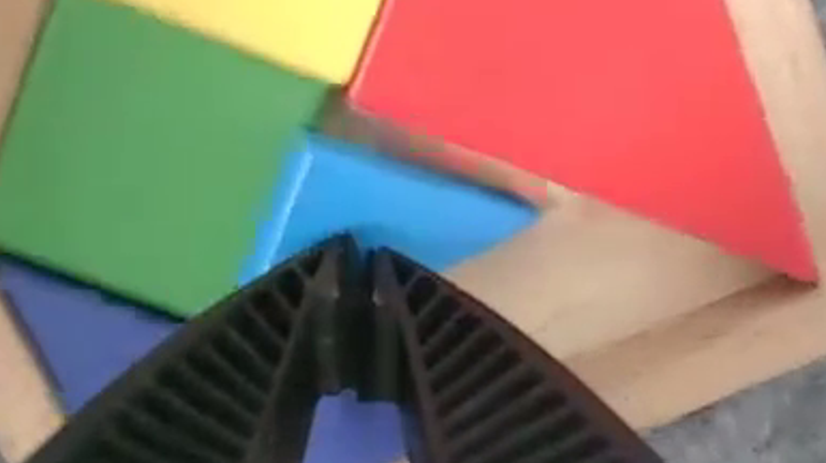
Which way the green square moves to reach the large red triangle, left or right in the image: right.
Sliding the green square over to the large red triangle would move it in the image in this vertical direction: up.
